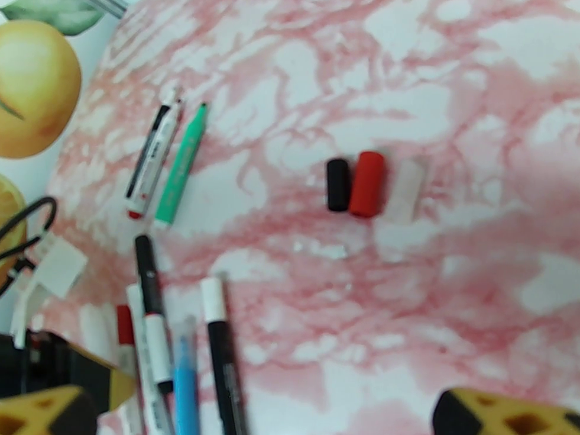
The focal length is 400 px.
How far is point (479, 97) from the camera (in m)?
0.20
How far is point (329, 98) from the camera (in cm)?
27.3
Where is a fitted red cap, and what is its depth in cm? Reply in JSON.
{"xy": [366, 200], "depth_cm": 21.9}
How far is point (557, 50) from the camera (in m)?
0.17
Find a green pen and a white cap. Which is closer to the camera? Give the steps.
Green pen: at (184, 158), depth ~ 34.0 cm
White cap: at (213, 299), depth ~ 26.9 cm
Depths: 26.9 < 34.0
Closer to the camera: white cap
